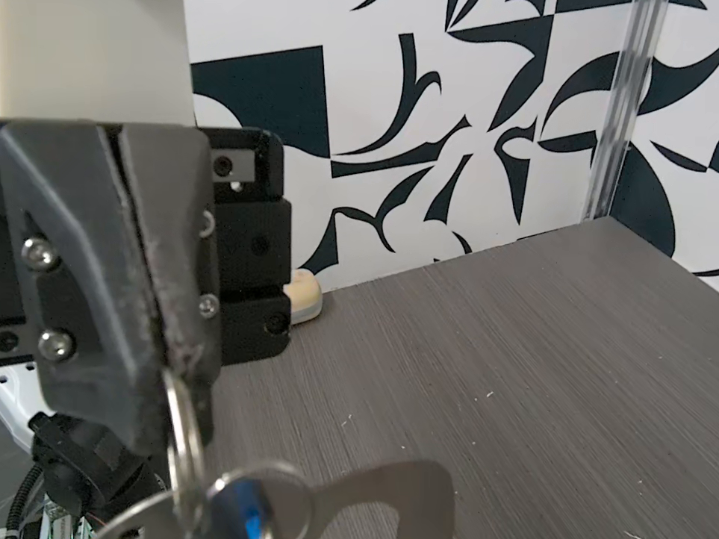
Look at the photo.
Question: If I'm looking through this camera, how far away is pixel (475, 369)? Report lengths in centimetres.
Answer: approximately 58.6 centimetres

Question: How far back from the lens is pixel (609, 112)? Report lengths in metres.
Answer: approximately 0.817 metres

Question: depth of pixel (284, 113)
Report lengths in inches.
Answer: approximately 25.6 inches

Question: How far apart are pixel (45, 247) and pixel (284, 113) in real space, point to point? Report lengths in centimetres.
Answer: approximately 56.8 centimetres

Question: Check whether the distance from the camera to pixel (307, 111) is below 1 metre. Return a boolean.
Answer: true

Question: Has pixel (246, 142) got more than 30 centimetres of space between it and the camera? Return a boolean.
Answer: false

